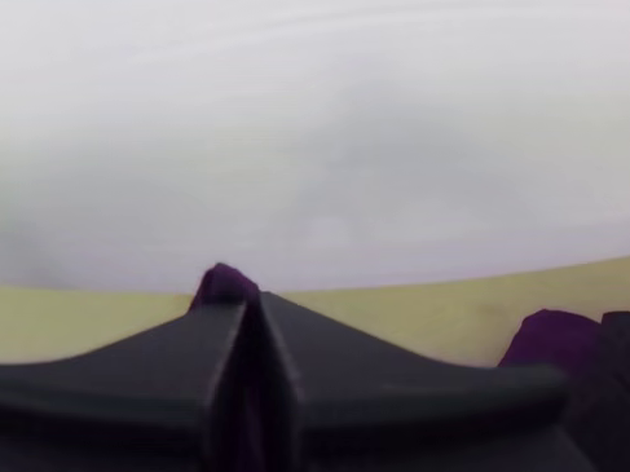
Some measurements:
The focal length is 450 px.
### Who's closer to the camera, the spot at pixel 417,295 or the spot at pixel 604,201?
The spot at pixel 417,295.

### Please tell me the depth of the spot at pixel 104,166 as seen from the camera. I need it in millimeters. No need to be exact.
~500 mm.

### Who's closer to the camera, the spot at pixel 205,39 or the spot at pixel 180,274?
The spot at pixel 205,39.

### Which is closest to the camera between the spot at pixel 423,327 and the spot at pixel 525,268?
The spot at pixel 423,327.

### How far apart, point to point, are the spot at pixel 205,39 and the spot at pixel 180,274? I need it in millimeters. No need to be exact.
~369 mm.

